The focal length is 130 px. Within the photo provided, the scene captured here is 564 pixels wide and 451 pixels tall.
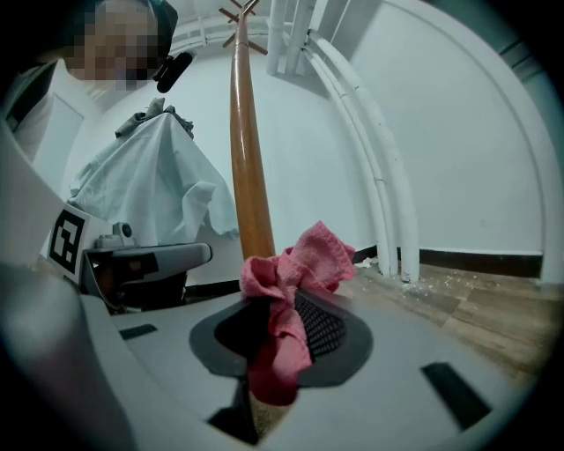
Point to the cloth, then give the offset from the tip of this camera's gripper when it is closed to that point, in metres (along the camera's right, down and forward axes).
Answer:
(300,264), offset (0.021, -0.019, 0.002)

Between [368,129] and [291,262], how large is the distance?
0.748 meters

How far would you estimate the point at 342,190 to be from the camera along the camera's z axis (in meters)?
0.860

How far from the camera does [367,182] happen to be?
61.0 cm

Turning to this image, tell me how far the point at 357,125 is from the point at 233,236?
0.899 meters

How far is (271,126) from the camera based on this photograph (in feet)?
2.651

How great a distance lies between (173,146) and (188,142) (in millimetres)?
101

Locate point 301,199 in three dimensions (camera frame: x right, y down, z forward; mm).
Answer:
(119, -158, 821)

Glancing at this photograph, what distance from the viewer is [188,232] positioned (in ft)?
0.769

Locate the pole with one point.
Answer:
(248, 158)

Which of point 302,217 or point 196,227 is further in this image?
point 302,217

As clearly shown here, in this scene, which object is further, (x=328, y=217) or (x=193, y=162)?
(x=328, y=217)

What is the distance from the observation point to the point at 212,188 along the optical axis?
0.950ft

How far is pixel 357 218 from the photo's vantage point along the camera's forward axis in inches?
34.25

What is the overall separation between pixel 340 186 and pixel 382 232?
0.420 metres

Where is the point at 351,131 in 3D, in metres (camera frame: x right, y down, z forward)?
(0.374, -0.510, 0.596)

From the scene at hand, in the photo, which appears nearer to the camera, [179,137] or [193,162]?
[179,137]

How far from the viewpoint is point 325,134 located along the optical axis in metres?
0.862

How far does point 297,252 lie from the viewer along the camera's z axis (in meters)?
0.112
